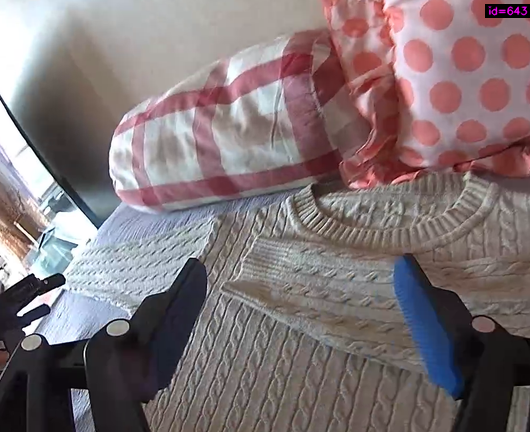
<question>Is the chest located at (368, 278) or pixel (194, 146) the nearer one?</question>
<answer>the chest located at (368, 278)</answer>
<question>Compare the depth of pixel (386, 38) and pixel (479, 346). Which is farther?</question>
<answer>pixel (386, 38)</answer>
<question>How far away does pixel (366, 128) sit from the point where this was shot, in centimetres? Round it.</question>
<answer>30 cm</answer>
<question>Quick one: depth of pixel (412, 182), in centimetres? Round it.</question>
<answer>28 cm</answer>
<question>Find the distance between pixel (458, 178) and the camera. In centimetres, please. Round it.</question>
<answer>26 cm</answer>
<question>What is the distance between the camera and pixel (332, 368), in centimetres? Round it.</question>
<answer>22 cm</answer>
